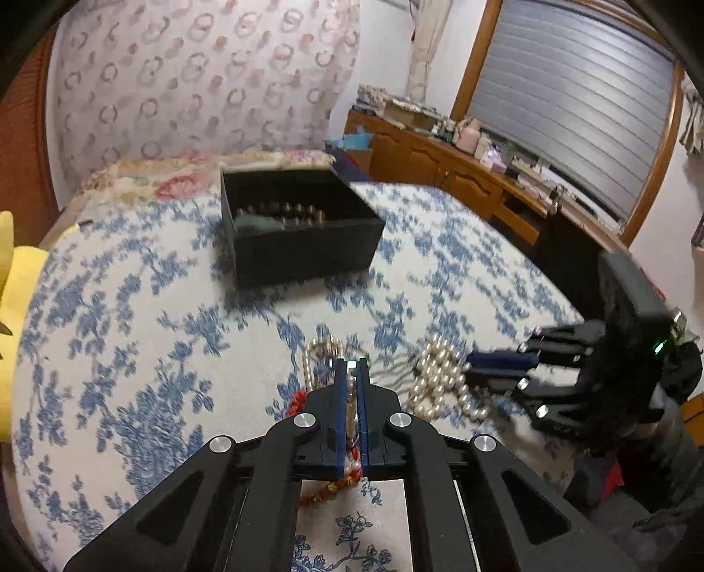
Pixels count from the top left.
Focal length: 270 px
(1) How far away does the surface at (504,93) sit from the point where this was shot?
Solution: 49 inches.
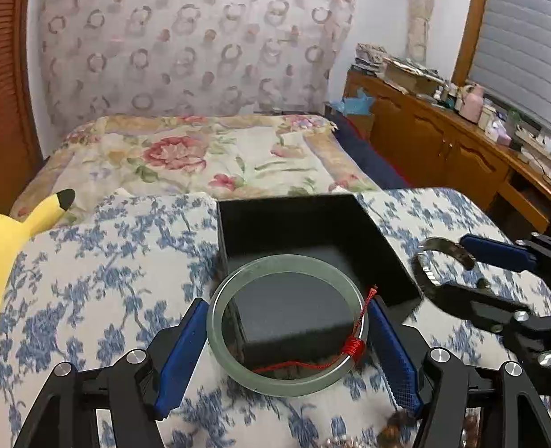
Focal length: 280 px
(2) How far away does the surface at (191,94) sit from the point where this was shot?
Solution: 69 inches.
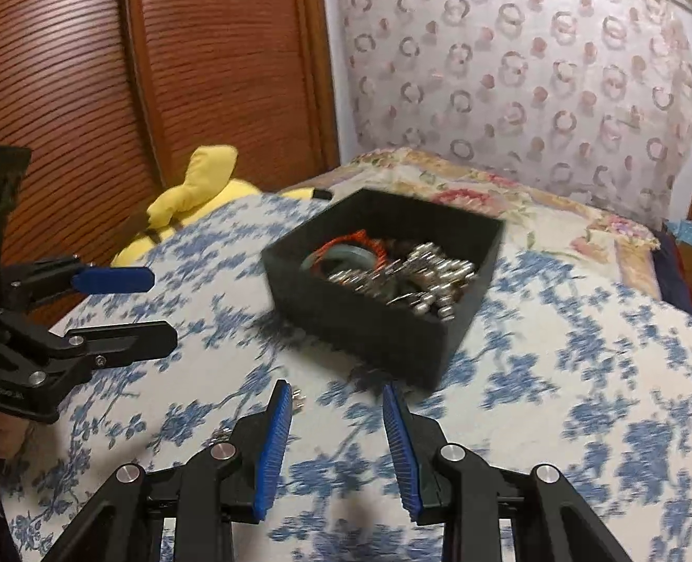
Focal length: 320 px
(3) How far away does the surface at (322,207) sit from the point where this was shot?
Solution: 15 inches.
